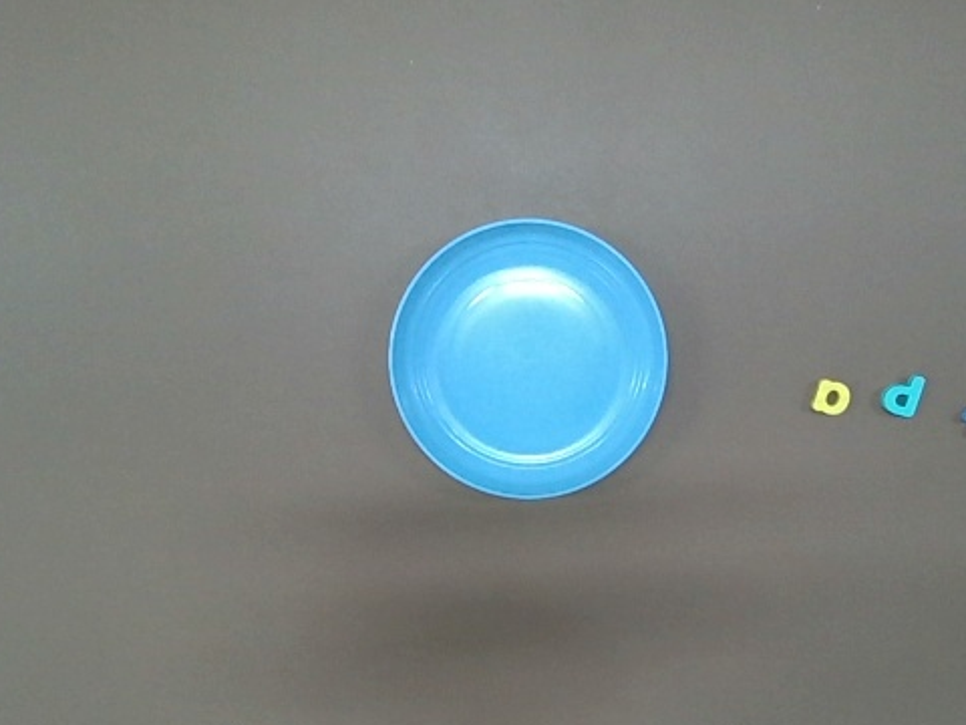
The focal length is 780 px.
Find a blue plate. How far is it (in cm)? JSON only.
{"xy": [526, 337], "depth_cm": 56.4}
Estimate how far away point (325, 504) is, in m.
0.595
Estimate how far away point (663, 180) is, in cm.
55.2
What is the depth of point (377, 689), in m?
0.620
